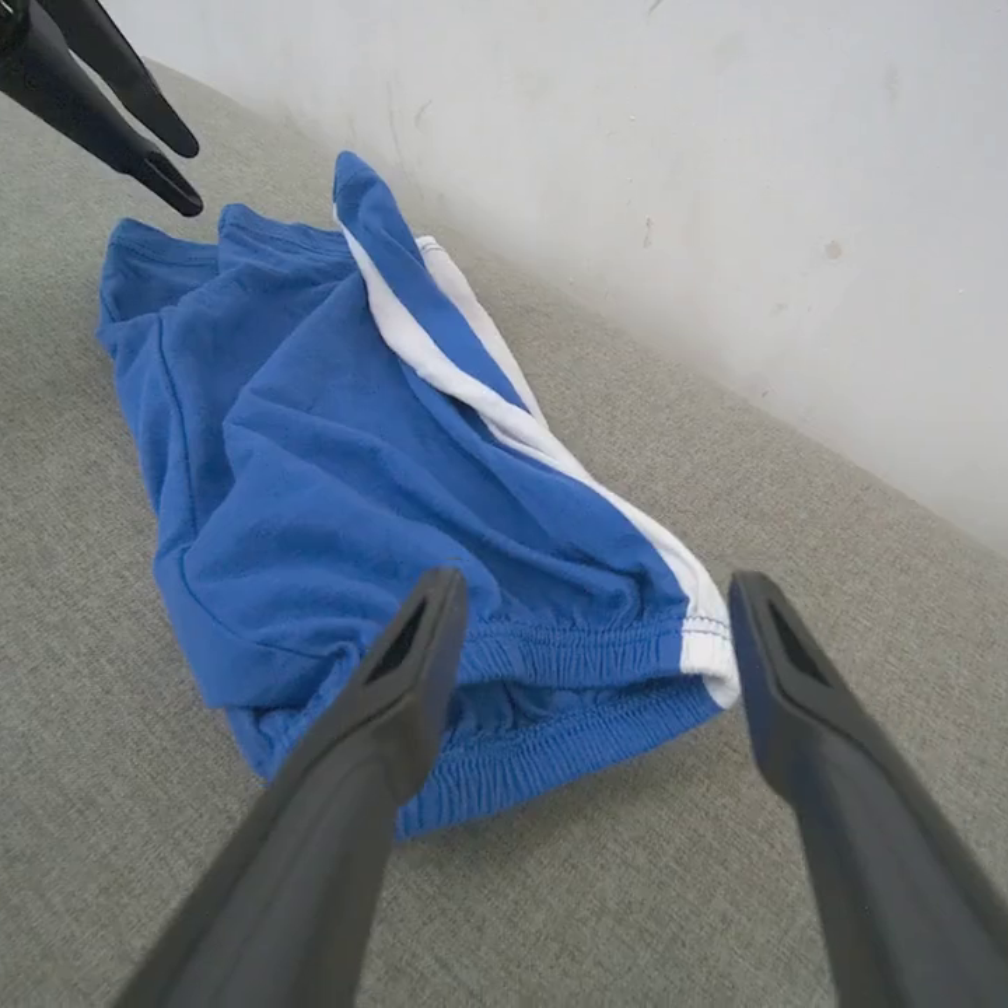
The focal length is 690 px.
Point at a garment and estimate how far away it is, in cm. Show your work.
Pixel: (352, 452)
Opposite edges: (156, 580), (543, 420)
Size in pixels = √((543 − 156)² + (580 − 420)²) = 419 px
Real size ≈ 13.5 cm
Distance = focal length × real size / size in pixels = 690 × 13.5 / 419 = 22.2 cm
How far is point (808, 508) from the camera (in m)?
0.32
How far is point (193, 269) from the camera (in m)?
0.32
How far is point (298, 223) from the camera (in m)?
0.36
